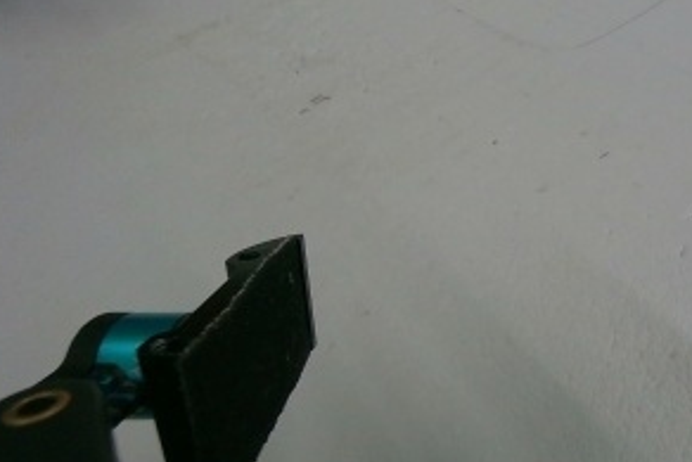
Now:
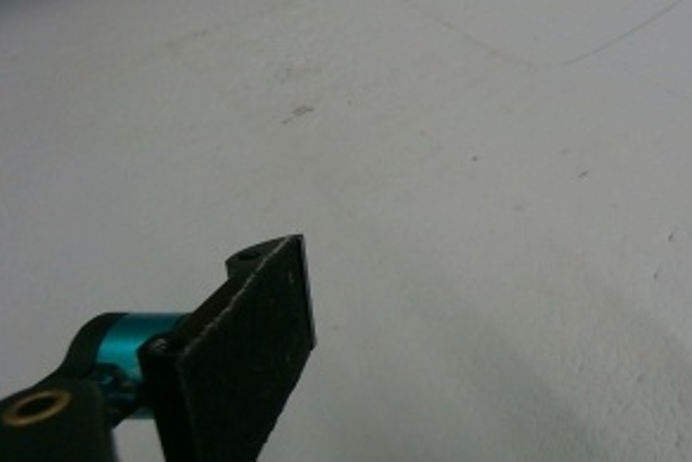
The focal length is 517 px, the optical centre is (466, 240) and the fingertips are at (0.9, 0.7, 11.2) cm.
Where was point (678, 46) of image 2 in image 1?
out of view
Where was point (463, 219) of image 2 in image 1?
[486, 202]
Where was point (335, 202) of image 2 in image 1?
[357, 190]
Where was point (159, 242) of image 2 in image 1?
[180, 235]
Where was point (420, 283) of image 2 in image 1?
[445, 267]
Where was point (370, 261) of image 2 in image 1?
[395, 248]
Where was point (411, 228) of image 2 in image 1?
[434, 213]
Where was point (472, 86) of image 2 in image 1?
[488, 70]
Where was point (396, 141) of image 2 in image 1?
[415, 127]
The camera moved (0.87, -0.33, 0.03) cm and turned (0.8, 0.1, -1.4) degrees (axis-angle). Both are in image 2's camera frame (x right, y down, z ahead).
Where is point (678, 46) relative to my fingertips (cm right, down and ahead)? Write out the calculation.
Match in image 1: out of view, so can't triangulate
Depth ≈ 27.0 cm
Right of the camera ≈ 11.2 cm
Down from the camera ≈ -10.3 cm
From the fingertips = (right, down, depth) − fingertips = (11.2, -10.3, 27.0) − (0.9, 0.7, 11.2) = (10.3, -11.0, 15.8) cm
Would closing now pinch that exact spot? no
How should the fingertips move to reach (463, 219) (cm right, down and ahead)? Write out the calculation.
Match in image 1: (486, 202)
Lens distortion: small
With the camera's turn undone = (486, 202) rotated by (-0.8, -0.1, 1.4) degrees = (486, 210)
Shift in x = 486 − 463 = 23 px
Pixels from centre = 486 − 466 = 20 px
Depth = (focal length × move right − pixels from centre × move ahead) / shift = (517 × 0.87 − 20 × 0.03) / 23 = (449.79 − 0.6) / 23 = 449.19 / 23 = 19.5 cm
Right of the camera = (x − centre x) × depth / focal length = (463 − 466) × 19.5 / 517 = -0.1 cm
Down from the camera = (y − centre y) × depth / focal length = (219 − 240) × 19.5 / 517 = -0.8 cm
From the fingertips = (right, down, depth) − fingertips = (-0.1, -0.8, 19.5) − (0.9, 0.7, 11.2) = (-1.0, -1.5, 8.3) cm
Would closing now pinch that exact spot? no
